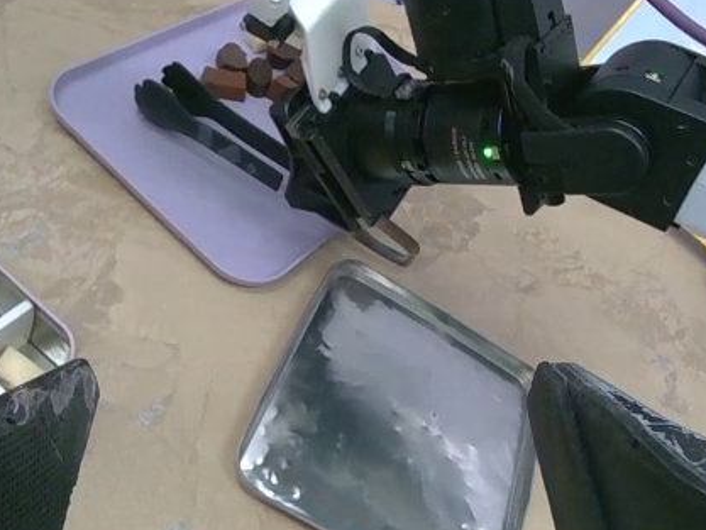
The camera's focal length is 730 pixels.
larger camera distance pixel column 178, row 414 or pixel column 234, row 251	pixel column 234, row 251
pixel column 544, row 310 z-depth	60 centimeters
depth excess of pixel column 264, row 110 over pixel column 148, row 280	13 centimeters
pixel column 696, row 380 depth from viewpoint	63 centimeters
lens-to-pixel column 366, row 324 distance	52 centimeters
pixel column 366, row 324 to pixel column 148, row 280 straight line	15 centimeters
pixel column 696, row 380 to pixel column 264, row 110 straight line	44 centimeters
